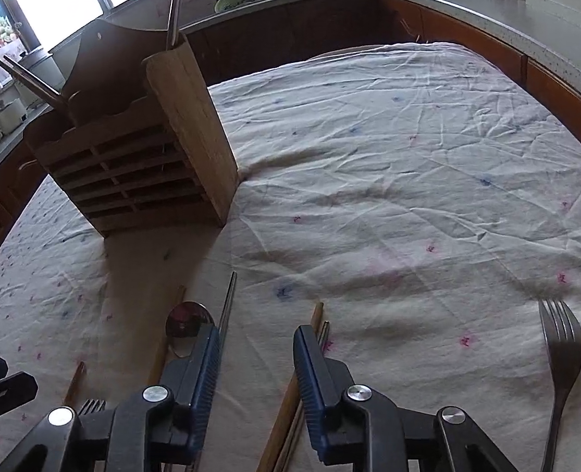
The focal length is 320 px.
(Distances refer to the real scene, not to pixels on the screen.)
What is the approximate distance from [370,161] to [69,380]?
0.291 m

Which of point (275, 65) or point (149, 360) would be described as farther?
point (275, 65)

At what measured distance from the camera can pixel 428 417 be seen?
0.240ft

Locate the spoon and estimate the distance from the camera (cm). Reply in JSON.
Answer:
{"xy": [187, 325], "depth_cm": 17.1}

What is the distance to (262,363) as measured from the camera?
0.535 feet

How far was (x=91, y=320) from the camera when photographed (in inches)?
8.25

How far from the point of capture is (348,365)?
6.00 inches

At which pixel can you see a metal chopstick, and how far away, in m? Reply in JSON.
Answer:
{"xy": [227, 303], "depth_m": 0.195}

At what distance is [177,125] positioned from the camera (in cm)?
18.8

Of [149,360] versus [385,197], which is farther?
[385,197]

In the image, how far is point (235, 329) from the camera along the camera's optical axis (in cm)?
18.1

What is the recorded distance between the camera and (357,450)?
0.216 feet

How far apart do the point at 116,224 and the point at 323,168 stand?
19.2 centimetres

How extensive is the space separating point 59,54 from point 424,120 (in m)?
2.352

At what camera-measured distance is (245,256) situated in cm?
21.8

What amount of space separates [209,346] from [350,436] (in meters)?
0.055

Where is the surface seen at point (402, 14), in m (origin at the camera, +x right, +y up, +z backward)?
(0.373, 0.698, -0.794)

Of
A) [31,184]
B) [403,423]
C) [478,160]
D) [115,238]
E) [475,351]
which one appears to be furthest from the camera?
[31,184]

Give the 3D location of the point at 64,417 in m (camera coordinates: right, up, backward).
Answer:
(-0.055, -0.046, -0.056)
